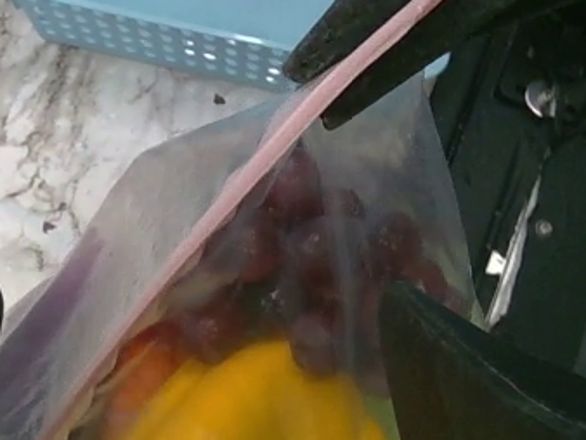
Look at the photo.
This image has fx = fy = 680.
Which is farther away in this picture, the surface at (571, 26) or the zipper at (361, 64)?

surface at (571, 26)

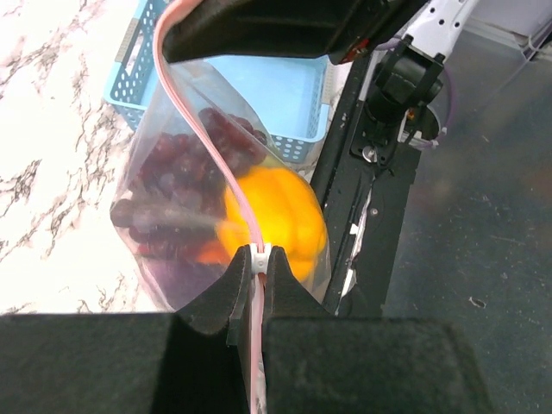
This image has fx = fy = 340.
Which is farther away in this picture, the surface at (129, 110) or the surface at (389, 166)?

surface at (389, 166)

